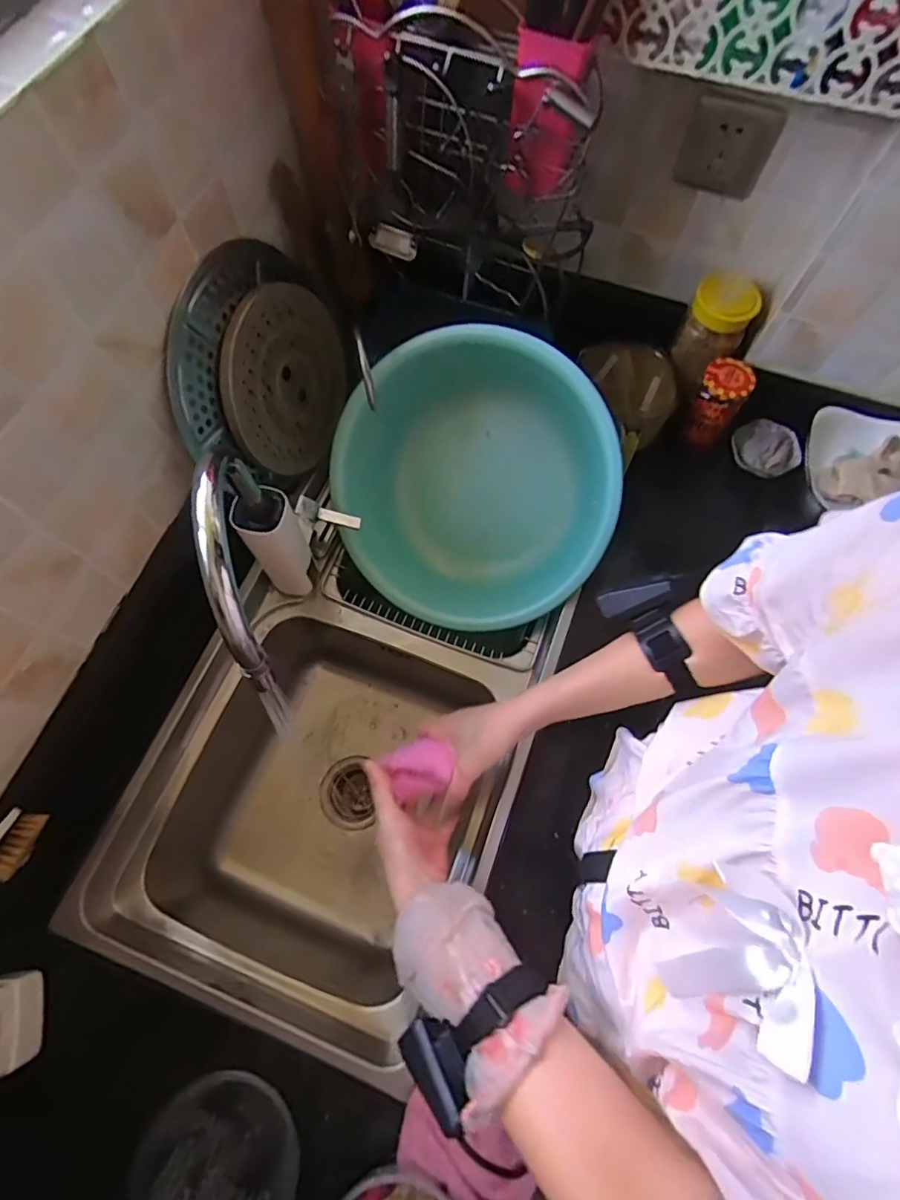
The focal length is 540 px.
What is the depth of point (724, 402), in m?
0.726
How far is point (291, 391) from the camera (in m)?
0.678
